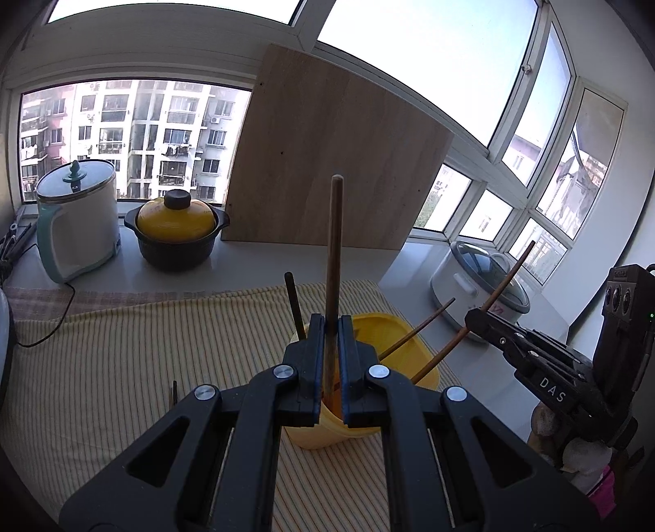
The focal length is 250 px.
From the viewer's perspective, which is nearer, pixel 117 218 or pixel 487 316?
pixel 487 316

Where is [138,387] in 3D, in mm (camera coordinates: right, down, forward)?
(-231, 153, 213)

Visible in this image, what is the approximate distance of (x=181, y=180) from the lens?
1.610 feet

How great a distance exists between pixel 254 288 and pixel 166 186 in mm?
330

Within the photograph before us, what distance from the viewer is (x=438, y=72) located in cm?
56.2

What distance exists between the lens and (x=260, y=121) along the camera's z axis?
0.40 m

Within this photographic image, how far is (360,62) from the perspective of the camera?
45.0cm

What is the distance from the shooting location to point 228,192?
17.99 inches

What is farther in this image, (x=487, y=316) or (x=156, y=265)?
(x=156, y=265)

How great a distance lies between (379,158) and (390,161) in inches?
1.44

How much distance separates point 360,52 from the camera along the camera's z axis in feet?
1.49

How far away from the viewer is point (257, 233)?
0.54m

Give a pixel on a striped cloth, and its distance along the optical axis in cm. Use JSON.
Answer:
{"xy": [123, 360], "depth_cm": 22.7}

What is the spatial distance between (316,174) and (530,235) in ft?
5.50

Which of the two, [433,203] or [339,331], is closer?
[339,331]

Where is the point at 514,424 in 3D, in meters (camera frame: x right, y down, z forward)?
(0.405, 0.354, 0.348)

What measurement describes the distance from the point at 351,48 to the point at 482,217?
1.16 m

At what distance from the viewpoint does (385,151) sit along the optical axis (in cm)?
55.7
